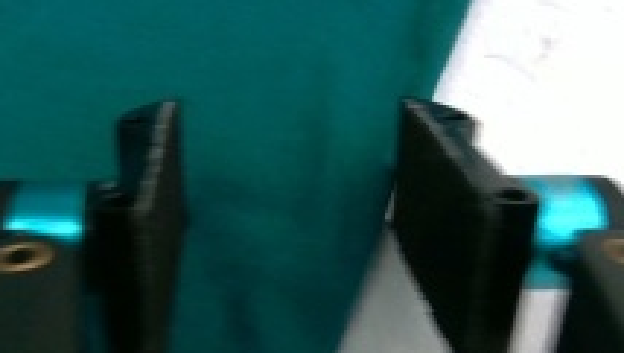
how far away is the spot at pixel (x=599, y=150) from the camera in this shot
124mm

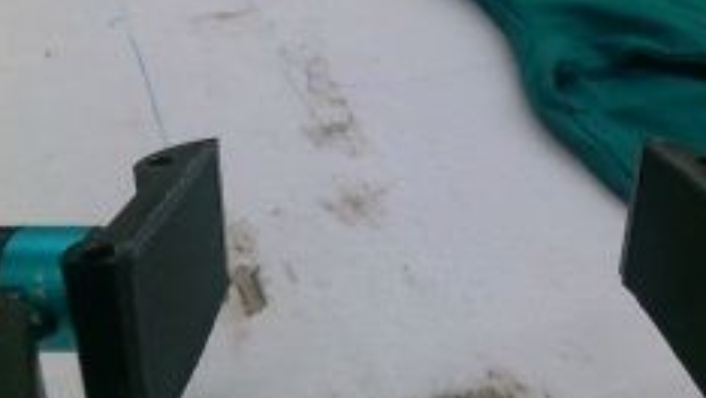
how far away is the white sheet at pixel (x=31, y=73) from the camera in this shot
244mm

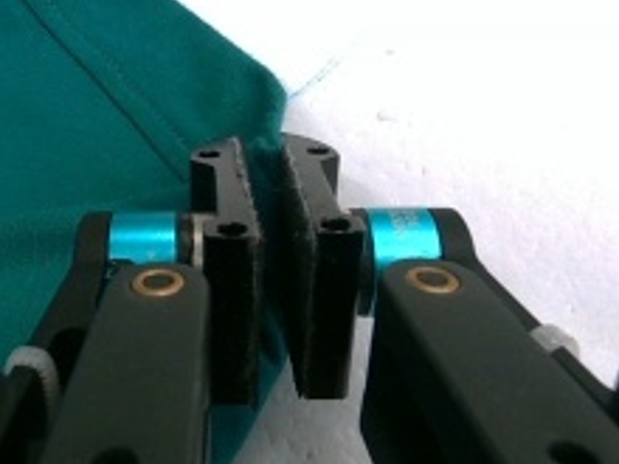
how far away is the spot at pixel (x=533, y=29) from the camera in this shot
135mm

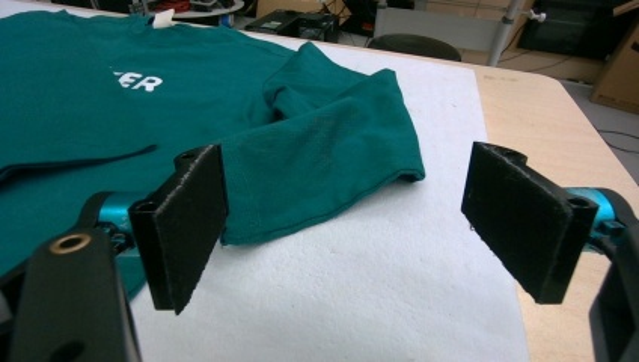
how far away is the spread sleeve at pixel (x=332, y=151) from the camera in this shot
216mm

